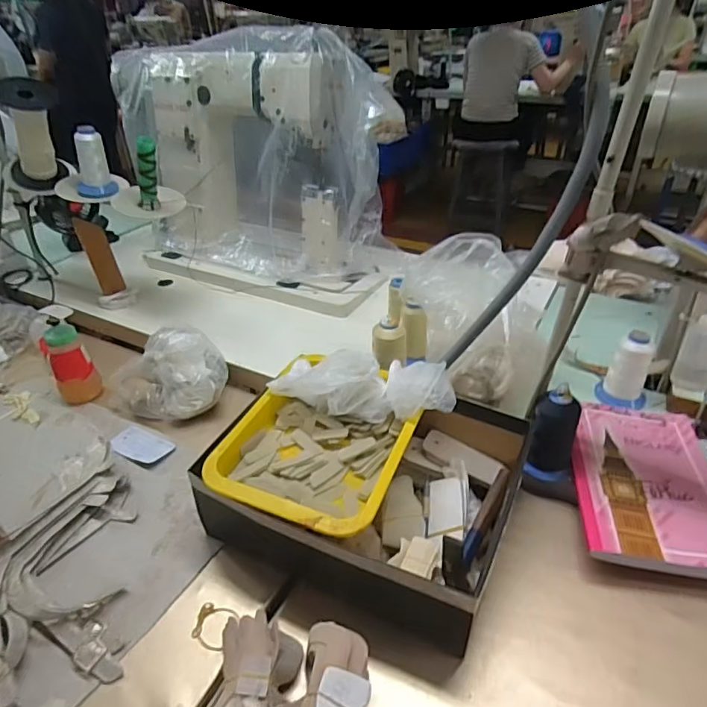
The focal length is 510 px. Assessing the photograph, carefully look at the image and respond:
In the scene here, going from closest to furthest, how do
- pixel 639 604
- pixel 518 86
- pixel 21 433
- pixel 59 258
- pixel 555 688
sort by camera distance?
pixel 555 688, pixel 639 604, pixel 21 433, pixel 59 258, pixel 518 86

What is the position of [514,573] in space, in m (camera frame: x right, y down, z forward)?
(0.180, 0.244, 0.565)

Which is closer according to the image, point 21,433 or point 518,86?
point 21,433

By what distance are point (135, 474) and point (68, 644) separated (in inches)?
8.64

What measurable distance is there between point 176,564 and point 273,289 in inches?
22.20

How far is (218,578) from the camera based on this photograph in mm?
572

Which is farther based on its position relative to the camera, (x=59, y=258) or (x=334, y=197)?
(x=59, y=258)

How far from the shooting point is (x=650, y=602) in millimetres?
530

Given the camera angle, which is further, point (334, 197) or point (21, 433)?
point (334, 197)

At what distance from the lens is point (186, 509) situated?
0.647 meters

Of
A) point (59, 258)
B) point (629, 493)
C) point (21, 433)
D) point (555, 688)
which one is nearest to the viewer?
point (555, 688)

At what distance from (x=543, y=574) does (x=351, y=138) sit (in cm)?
79.6

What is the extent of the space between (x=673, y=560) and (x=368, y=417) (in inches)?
13.84

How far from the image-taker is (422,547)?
1.728 feet

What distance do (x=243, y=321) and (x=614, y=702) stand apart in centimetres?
76.1

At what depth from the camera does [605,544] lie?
0.542 meters

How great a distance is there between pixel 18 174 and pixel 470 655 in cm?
104.0

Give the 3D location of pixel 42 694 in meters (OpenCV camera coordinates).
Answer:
(-0.289, 0.317, 0.472)

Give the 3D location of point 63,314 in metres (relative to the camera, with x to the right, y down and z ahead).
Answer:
(-0.433, -0.059, 0.759)

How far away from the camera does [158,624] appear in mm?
531

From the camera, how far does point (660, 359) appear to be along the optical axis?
2.513 feet

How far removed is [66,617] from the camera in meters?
0.523

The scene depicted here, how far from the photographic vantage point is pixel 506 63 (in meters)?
2.405
